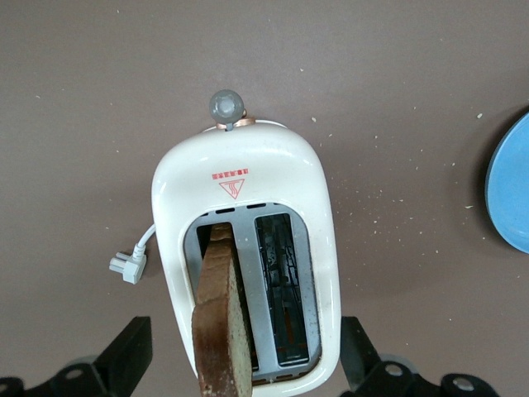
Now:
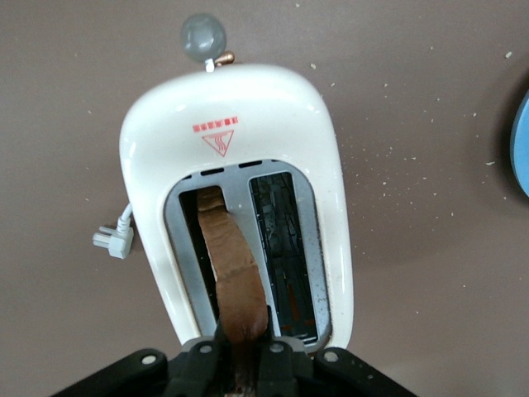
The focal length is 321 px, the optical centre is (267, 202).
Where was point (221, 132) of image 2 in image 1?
[234, 180]
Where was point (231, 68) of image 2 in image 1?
[244, 129]
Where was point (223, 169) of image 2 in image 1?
[234, 209]
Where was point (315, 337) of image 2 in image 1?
[306, 358]
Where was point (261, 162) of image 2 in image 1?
[265, 204]
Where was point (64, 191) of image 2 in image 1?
[88, 218]
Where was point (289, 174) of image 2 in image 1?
[288, 214]
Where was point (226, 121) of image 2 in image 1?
[239, 171]
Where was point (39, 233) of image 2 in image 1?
[61, 256]
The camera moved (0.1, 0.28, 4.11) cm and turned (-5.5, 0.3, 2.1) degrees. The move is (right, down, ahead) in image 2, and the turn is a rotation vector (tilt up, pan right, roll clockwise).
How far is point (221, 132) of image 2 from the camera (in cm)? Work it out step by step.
In image 1: (234, 180)
Lens distortion: small
Corrected for the turn = (234, 180) rotated by (5.5, -0.3, -2.1) degrees = (231, 150)
Shift in y = 150 - 132 = 18 px
Pixels from centre = 150 - 202 = -52 px
Depth = (focal length * move down - pixels from centre * move ahead) / shift = (321 * 0.28 - (-52) * 4.11) / 18 = (89.88 - (-213.72)) / 18 = 303.6 / 18 = 16.9 cm
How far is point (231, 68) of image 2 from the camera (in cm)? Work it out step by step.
In image 1: (244, 129)
Lens distortion: small
Corrected for the turn = (244, 129) rotated by (5.5, -0.3, -2.1) degrees = (238, 97)
Shift in y = 97 - 68 = 29 px
Pixels from centre = 97 - 202 = -105 px
Depth = (focal length * move down - pixels from centre * move ahead) / shift = (321 * 0.28 - (-105) * 4.11) / 29 = (89.88 - (-431.55)) / 29 = 521.43 / 29 = 18.0 cm
